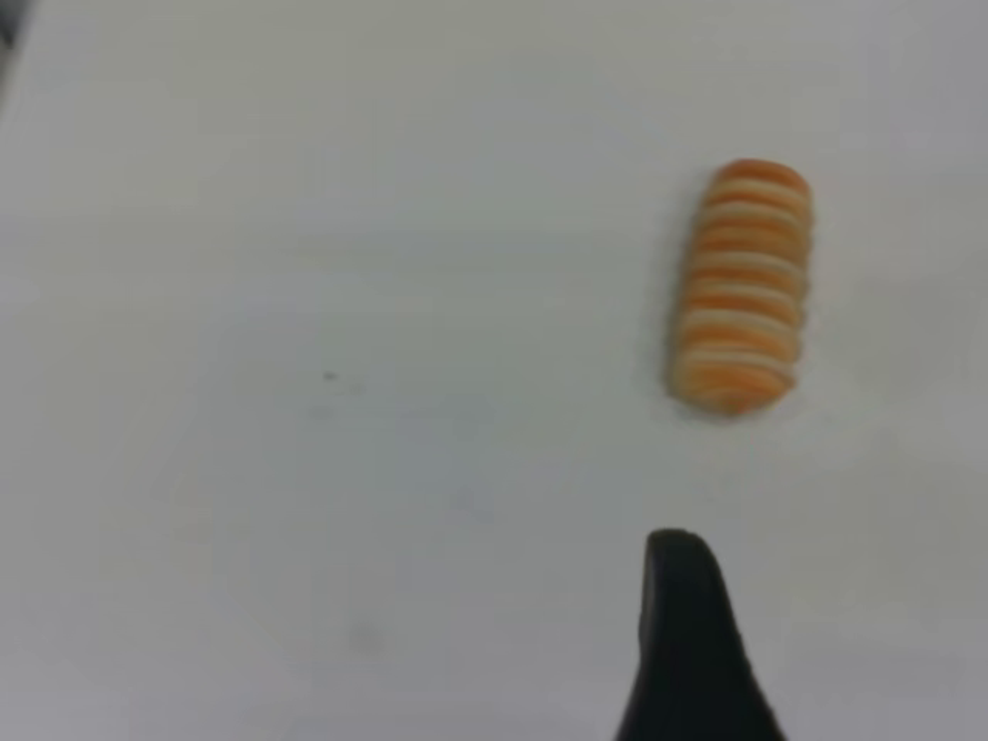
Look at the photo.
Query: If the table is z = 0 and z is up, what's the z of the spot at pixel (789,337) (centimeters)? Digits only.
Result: 3.7
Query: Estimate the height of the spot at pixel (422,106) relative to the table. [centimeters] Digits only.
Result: 0.0
